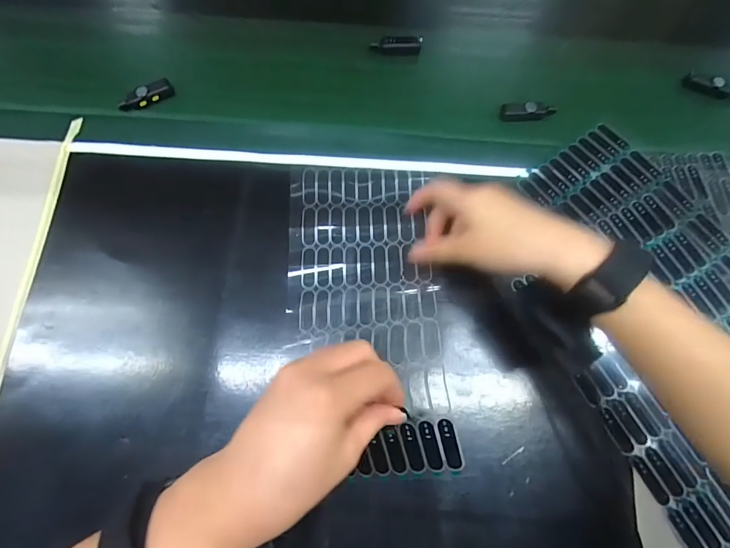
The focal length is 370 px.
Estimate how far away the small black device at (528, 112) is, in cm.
39.4
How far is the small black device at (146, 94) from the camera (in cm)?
39.3
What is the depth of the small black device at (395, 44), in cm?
41.7
